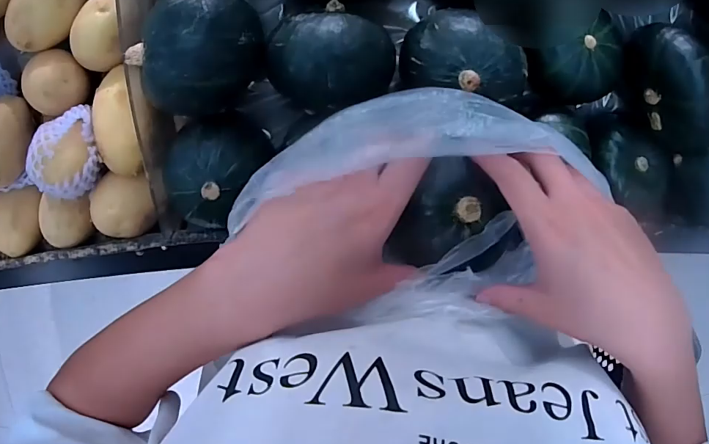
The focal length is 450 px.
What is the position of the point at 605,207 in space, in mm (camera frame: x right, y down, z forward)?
(135, -14, 220)

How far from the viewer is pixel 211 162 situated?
29.3 centimetres

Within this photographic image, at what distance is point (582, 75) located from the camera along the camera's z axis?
28.8 centimetres

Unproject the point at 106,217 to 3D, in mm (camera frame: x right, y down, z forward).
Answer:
(-200, -13, 328)

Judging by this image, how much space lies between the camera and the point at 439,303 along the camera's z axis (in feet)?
0.89

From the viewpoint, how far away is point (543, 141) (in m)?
0.24

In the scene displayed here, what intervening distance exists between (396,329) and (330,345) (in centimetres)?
4.6

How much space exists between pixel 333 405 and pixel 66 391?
0.20 metres

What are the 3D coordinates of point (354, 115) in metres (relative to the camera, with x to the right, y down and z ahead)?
(0.000, -0.058, 0.241)

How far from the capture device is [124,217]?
32.9cm

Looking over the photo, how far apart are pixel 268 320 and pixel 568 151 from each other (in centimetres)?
19.2

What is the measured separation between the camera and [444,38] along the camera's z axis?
0.27m

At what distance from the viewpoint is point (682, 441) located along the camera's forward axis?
0.22 metres

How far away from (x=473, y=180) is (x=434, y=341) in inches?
4.16

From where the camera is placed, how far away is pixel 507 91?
0.909 ft

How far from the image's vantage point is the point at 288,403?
0.578ft
